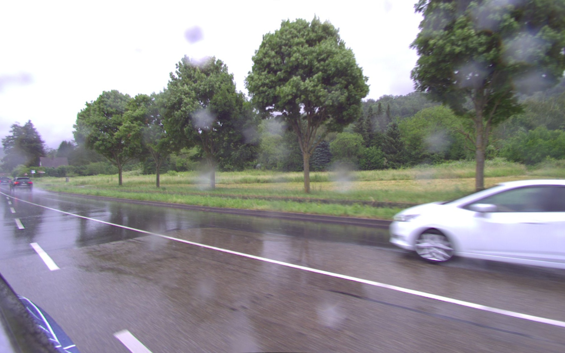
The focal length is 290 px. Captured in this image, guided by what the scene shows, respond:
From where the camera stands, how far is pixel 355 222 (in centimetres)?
1012

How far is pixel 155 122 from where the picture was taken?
3260 centimetres

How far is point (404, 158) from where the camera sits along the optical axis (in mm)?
63132

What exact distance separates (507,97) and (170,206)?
1734 cm

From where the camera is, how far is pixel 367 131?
7421cm

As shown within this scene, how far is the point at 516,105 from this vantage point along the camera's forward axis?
1359cm

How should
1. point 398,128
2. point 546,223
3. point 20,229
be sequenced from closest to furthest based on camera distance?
point 546,223 → point 20,229 → point 398,128

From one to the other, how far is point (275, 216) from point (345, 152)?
5957cm

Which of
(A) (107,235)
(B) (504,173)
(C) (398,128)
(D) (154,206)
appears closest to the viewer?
(D) (154,206)

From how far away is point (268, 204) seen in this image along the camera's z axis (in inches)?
543

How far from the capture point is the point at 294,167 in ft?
251

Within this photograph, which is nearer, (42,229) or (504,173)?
(42,229)

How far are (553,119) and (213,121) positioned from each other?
9792cm

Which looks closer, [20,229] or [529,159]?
[20,229]

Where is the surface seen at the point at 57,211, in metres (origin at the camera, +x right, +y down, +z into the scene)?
(-10.43, 1.64, 13.88)

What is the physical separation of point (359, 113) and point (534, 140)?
4968 cm

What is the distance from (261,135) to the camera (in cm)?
2423

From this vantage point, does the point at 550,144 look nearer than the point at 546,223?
No

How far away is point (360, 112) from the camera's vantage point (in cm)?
1770

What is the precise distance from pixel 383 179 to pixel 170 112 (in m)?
24.2

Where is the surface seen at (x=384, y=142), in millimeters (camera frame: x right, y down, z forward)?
(23991, -7332, 66369)

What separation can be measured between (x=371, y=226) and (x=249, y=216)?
17.8 ft

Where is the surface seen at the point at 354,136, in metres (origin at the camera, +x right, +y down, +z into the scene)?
(17.36, -8.68, 66.99)
